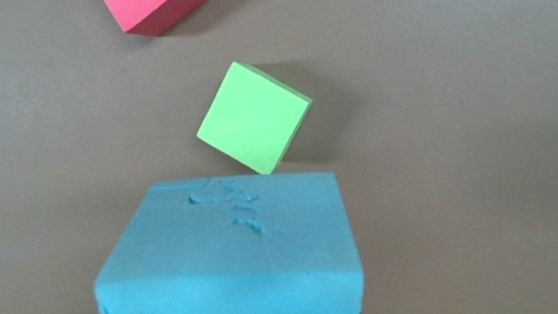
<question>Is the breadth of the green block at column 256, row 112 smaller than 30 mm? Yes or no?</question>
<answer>No</answer>
